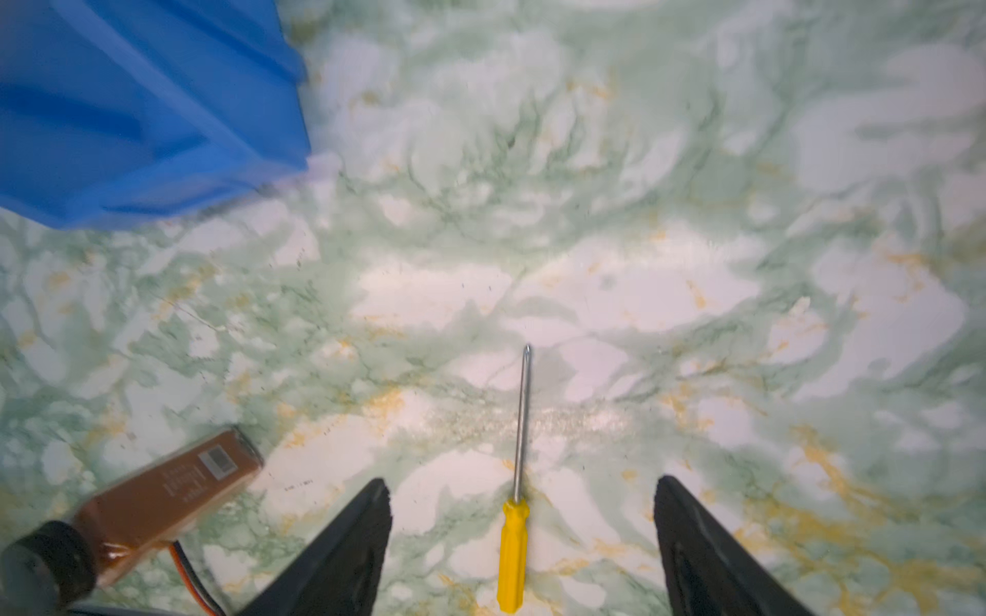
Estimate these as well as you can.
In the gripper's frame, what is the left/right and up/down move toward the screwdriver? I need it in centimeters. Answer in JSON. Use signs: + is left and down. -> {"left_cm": -0.8, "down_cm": 12.0}
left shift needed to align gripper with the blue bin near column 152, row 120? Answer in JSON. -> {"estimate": true}
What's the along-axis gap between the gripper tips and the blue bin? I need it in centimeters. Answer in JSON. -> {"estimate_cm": 21.4}
